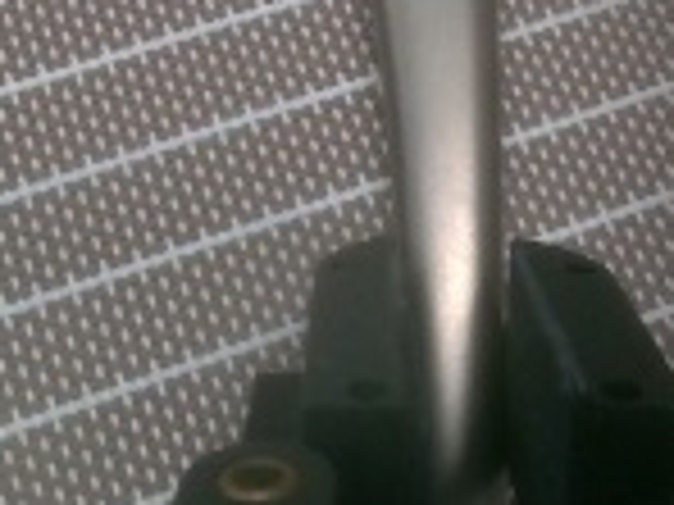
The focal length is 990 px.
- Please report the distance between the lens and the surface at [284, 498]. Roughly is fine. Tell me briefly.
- About 69 mm from the camera.
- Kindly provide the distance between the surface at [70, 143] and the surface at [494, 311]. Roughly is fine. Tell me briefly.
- ~54 mm
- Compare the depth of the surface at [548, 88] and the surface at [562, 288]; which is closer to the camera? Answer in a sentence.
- That would be the surface at [562, 288].
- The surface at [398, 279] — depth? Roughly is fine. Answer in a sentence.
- The camera is 93 mm from the surface at [398, 279].
